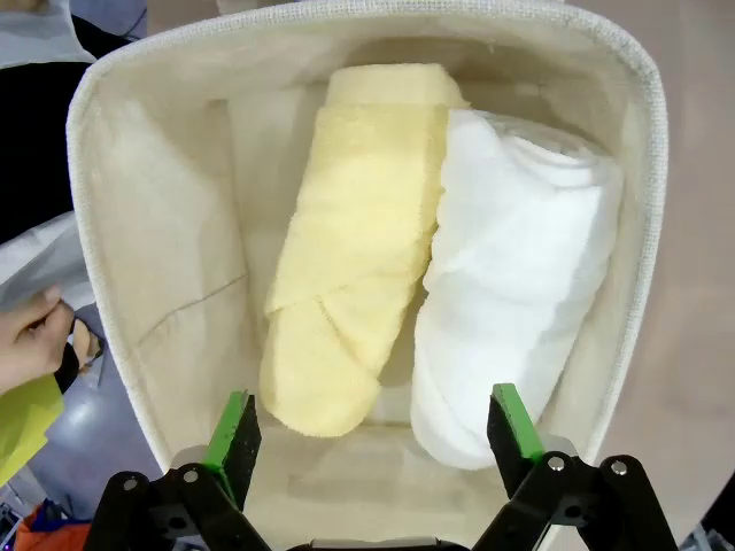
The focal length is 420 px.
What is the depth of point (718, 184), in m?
0.22
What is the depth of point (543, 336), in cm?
18.4
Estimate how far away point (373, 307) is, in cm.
21.1
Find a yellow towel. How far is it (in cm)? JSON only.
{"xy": [350, 247], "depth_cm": 19.7}
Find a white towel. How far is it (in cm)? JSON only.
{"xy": [517, 276], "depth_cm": 17.2}
